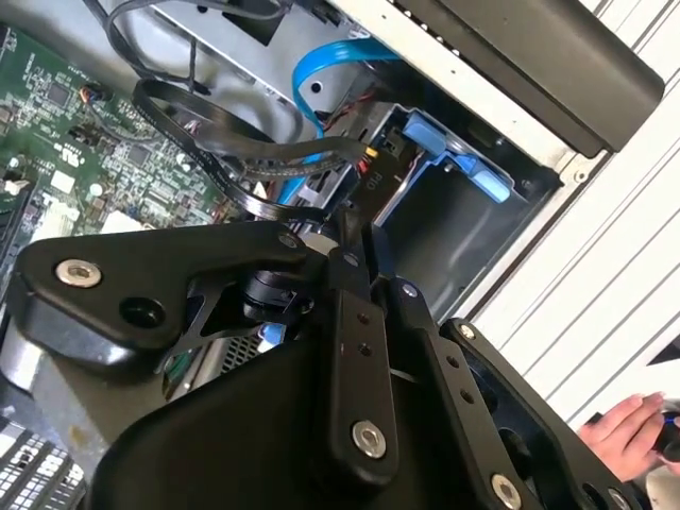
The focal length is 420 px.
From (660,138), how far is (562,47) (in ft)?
0.81

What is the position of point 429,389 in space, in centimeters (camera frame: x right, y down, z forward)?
(1.9, 2.8, 8.7)

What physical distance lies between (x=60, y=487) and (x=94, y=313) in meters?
0.39

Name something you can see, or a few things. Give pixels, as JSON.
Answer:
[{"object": "light-blue flat cable", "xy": [305, 68]}]

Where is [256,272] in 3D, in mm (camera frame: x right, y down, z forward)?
(-20, 5, 104)

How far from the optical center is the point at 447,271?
7.98 inches

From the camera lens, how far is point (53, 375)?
0.07 metres

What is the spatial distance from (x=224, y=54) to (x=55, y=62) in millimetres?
149

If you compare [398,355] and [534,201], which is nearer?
[398,355]

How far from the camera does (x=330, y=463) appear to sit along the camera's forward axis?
6.1 cm

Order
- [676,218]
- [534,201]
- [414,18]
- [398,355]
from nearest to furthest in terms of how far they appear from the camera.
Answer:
[398,355]
[414,18]
[534,201]
[676,218]

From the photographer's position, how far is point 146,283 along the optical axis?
0.08 meters

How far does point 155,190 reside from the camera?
296 mm

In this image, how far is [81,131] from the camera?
28.0 centimetres

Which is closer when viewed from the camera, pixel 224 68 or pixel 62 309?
pixel 62 309

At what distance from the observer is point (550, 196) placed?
0.16 meters

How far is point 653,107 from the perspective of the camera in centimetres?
14.4

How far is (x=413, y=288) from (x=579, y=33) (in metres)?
0.10
